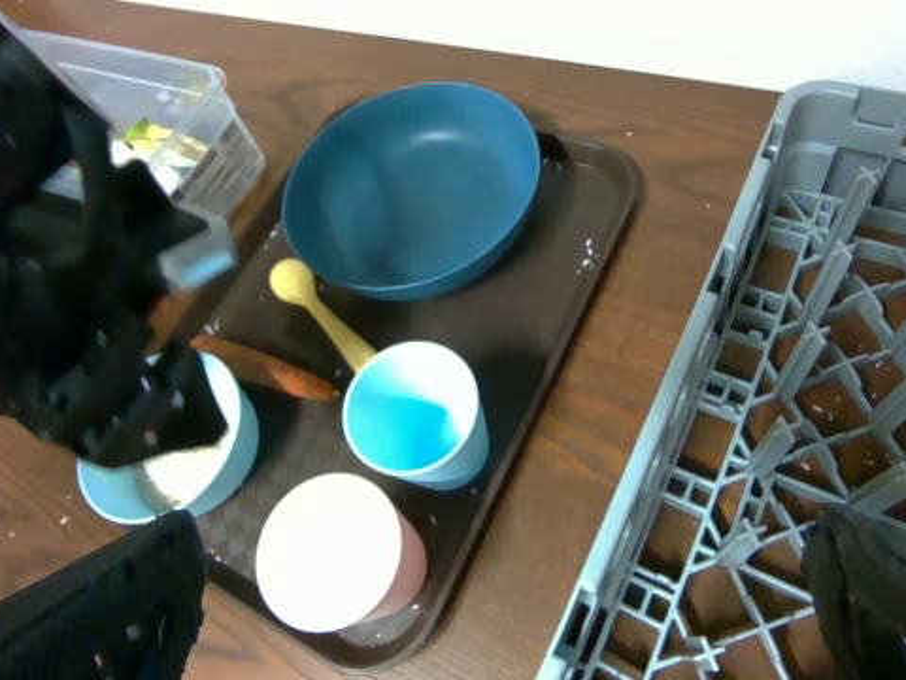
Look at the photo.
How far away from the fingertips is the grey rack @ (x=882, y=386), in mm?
355 mm
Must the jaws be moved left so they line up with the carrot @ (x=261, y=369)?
Yes
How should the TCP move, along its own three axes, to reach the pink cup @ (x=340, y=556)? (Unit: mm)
78 mm to the left; 157 mm down; 162 mm forward
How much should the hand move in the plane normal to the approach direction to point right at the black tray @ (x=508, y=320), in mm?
9 mm to the right; 102 mm down
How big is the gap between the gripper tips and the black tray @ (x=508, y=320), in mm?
353 mm
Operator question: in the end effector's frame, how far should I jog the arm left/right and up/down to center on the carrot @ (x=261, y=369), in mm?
172 mm to the left; 136 mm down
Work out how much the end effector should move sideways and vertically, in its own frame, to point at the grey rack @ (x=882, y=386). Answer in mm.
231 mm to the right; 106 mm down
